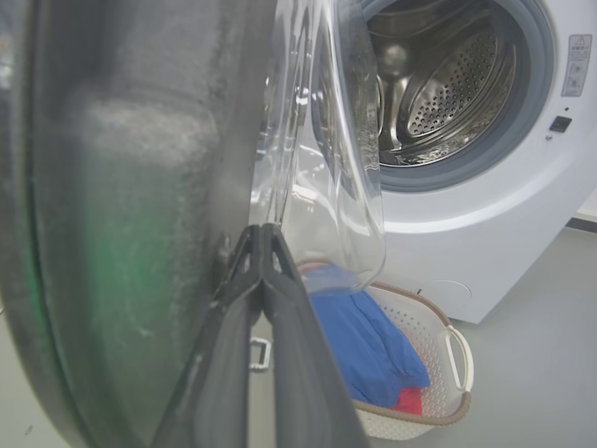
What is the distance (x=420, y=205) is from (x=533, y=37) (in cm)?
29.4

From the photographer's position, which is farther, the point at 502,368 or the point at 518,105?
the point at 502,368

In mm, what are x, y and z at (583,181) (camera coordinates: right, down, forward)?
(448, -67, 505)

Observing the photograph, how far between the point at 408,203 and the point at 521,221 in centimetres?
18.9

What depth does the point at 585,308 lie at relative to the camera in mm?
885

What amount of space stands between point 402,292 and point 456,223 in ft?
0.54

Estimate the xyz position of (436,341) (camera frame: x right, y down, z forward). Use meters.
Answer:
(0.249, 0.214, 0.583)

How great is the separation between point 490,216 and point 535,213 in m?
0.07

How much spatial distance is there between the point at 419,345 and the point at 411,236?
0.21m

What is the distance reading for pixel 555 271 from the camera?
99.1cm

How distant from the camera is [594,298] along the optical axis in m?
0.92

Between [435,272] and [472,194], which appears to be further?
[435,272]

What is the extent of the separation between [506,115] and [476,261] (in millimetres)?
280

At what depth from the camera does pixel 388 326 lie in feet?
1.88

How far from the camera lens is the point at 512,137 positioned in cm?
50.1

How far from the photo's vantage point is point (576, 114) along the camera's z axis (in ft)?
1.53

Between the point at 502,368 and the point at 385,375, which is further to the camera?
the point at 502,368

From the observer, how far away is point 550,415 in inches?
24.87

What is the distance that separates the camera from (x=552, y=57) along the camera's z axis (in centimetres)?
42.9

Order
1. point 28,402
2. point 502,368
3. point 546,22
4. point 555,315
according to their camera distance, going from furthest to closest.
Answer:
point 555,315, point 502,368, point 28,402, point 546,22

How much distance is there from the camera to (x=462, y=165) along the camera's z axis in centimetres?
54.5

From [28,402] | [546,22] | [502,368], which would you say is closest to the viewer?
[546,22]

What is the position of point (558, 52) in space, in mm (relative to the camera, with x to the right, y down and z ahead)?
(353, -233, 425)
